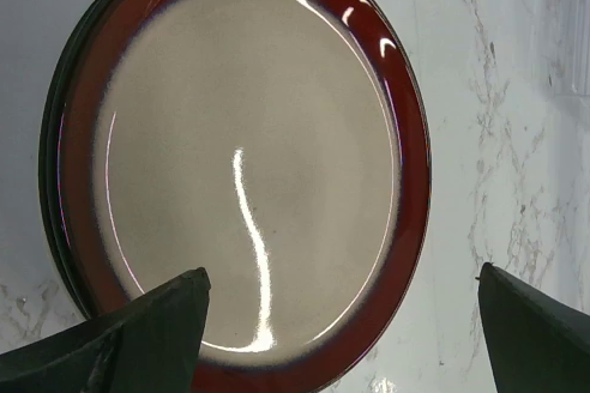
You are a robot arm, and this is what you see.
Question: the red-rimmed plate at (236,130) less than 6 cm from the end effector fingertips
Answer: nope

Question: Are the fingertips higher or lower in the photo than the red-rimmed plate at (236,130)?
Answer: lower

